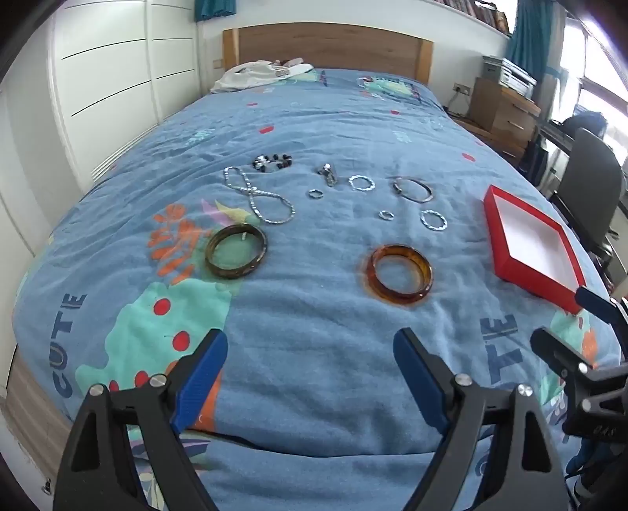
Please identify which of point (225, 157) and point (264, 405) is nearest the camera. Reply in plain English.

Depth-wise, of point (225, 157) and point (264, 405), the nearer is point (264, 405).

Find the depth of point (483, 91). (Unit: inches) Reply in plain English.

The depth of point (483, 91) is 45.5 inches.

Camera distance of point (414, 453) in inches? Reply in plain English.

The z-distance from the camera to point (414, 453) is 5.5 inches.

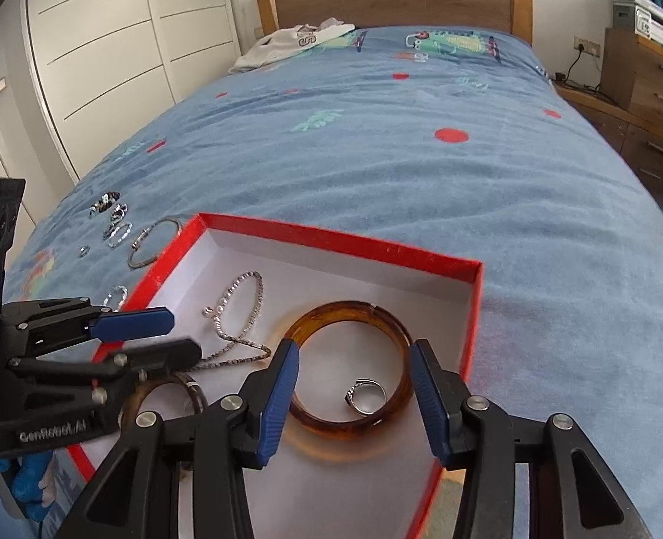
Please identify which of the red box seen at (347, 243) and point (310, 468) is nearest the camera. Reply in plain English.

Depth-wise, of the red box seen at (347, 243) and point (310, 468), the nearer is point (310, 468).

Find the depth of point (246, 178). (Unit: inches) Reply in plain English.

The depth of point (246, 178) is 12.0 inches.

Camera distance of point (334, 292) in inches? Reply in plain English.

The z-distance from the camera to point (334, 292) is 7.2 inches.

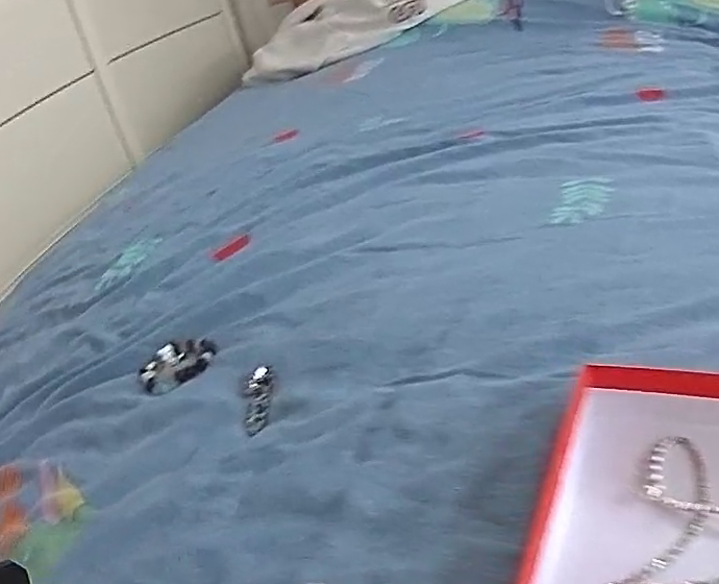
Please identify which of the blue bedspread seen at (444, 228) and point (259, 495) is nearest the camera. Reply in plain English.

Depth-wise, of the blue bedspread seen at (444, 228) and point (259, 495), the nearer is point (259, 495).

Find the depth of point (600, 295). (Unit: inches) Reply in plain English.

The depth of point (600, 295) is 16.7 inches.

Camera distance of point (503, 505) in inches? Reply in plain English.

The z-distance from the camera to point (503, 505) is 11.8 inches.

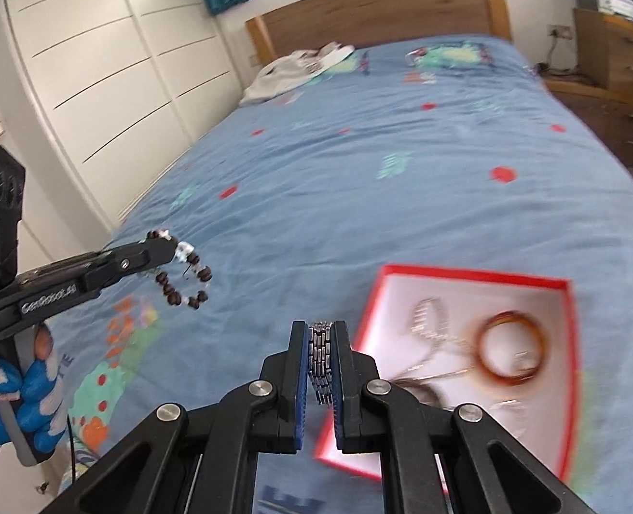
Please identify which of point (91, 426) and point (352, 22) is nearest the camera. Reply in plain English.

Depth-wise, of point (91, 426) and point (352, 22), the nearer is point (91, 426).

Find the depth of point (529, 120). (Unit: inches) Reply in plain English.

The depth of point (529, 120) is 20.6 inches.

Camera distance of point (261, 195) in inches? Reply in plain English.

The z-distance from the camera to point (261, 195) is 22.1 inches.

